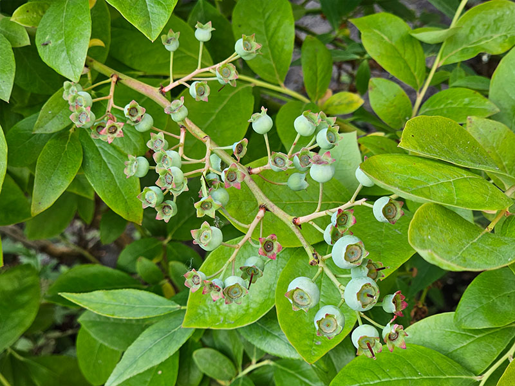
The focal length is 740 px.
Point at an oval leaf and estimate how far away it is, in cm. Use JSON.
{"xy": [123, 303], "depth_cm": 28.2}
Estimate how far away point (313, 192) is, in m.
0.247
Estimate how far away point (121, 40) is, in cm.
30.0
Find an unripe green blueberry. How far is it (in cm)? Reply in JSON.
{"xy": [302, 293], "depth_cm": 20.6}
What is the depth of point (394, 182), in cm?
20.5
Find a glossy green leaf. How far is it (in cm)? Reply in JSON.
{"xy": [286, 204], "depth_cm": 24.3}
